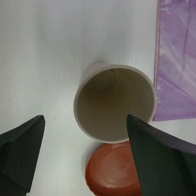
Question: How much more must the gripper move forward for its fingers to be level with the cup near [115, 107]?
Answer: 59 millimeters

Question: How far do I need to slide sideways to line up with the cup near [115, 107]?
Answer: Right 44 millimeters

